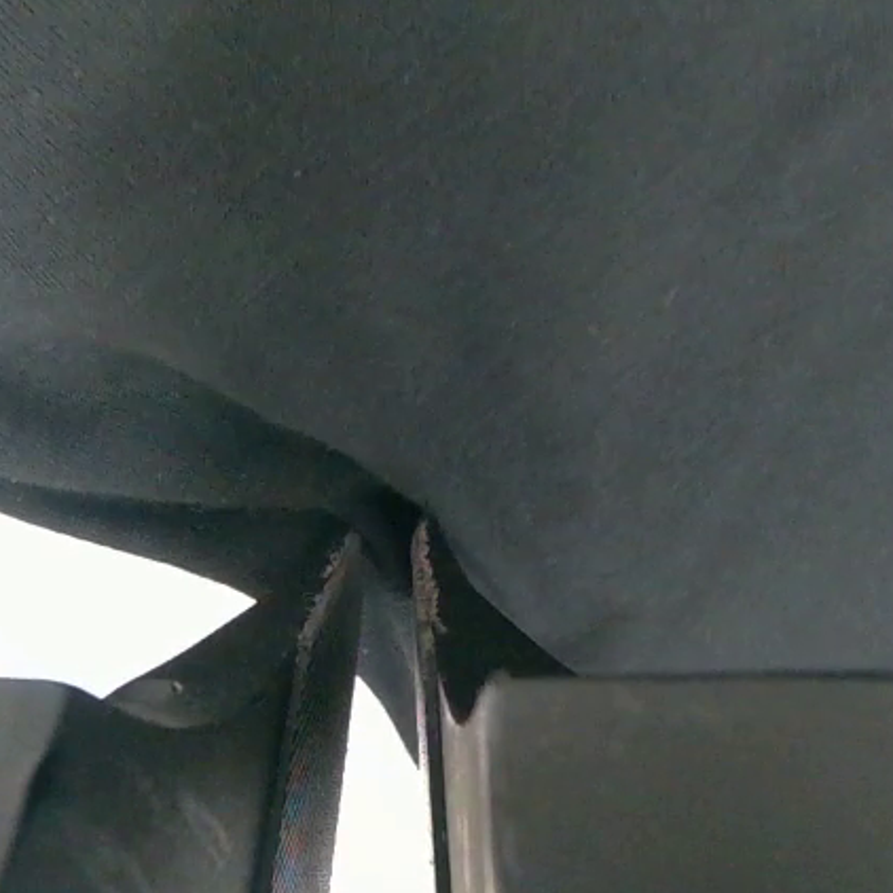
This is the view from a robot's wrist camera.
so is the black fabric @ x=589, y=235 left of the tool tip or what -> No.
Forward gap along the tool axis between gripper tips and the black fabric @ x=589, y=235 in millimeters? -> About 20 mm.
